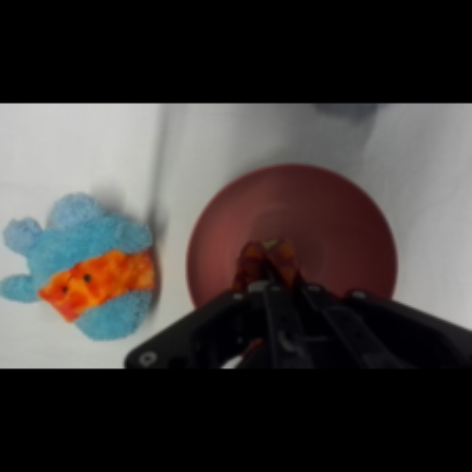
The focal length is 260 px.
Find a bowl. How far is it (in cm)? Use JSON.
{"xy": [317, 205], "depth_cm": 25.0}
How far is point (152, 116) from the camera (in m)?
0.271
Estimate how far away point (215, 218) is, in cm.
23.3
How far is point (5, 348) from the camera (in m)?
0.315
